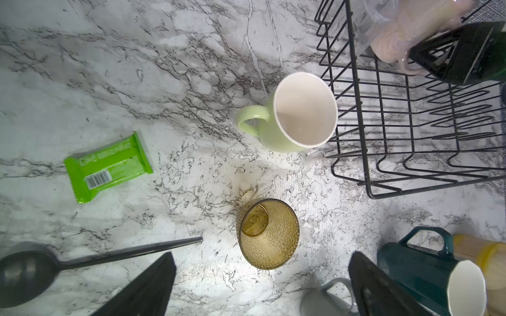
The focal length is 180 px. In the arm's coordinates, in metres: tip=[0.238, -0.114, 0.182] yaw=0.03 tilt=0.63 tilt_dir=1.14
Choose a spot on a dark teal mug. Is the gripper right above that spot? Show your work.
Dark teal mug: at (445, 281)
Where the gripper would land: (221, 210)
Gap right in the picture ≈ 0.282 m
Gap up in the picture ≈ -0.085 m
Picture right, in the arm's axes = (cos(yaw), sin(yaw)) = (cos(0.03), sin(0.03)) = (1.000, 0.030)
Picture up, in the arm's axes = (-sin(yaw), cos(yaw)) = (-0.030, 1.000)
Move = gap right * picture right + gap up * picture up = 0.282 * (1.000, 0.030) + (-0.085) * (-0.030, 1.000) = (0.285, -0.077) m
Goal = tip + move = (0.238, -0.114) + (0.285, -0.077) = (0.523, -0.191) m
Length of the move = sqrt(0.285^2 + (-0.077)^2) = 0.295 m
Lined up (within 0.02 m)? 0.295 >= 0.02, so no
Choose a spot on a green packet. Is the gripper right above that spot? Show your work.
Green packet: at (116, 162)
Where the gripper would land: (221, 210)
Gap right in the picture ≈ -0.130 m
Gap up in the picture ≈ 0.064 m
Picture right, in the arm's axes = (cos(yaw), sin(yaw)) = (cos(0.03), sin(0.03)) = (1.000, 0.030)
Picture up, in the arm's axes = (-sin(yaw), cos(yaw)) = (-0.030, 1.000)
Move = gap right * picture right + gap up * picture up = -0.130 * (1.000, 0.030) + 0.064 * (-0.030, 1.000) = (-0.132, 0.060) m
Goal = tip + move = (0.238, -0.114) + (-0.132, 0.060) = (0.106, -0.054) m
Length of the move = sqrt((-0.132)^2 + 0.060^2) = 0.145 m
Lined up (within 0.02 m)? 0.145 >= 0.02, so no
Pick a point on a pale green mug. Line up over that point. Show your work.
Pale green mug: at (313, 107)
Where the gripper would land: (221, 210)
Gap right in the picture ≈ 0.110 m
Gap up in the picture ≈ 0.133 m
Picture right, in the arm's axes = (cos(yaw), sin(yaw)) = (cos(0.03), sin(0.03)) = (1.000, 0.030)
Picture up, in the arm's axes = (-sin(yaw), cos(yaw)) = (-0.030, 1.000)
Move = gap right * picture right + gap up * picture up = 0.110 * (1.000, 0.030) + 0.133 * (-0.030, 1.000) = (0.106, 0.136) m
Goal = tip + move = (0.238, -0.114) + (0.106, 0.136) = (0.344, 0.022) m
Length of the move = sqrt(0.106^2 + 0.136^2) = 0.172 m
Lined up to begin with (within 0.02 m)? 0.172 >= 0.02, so no
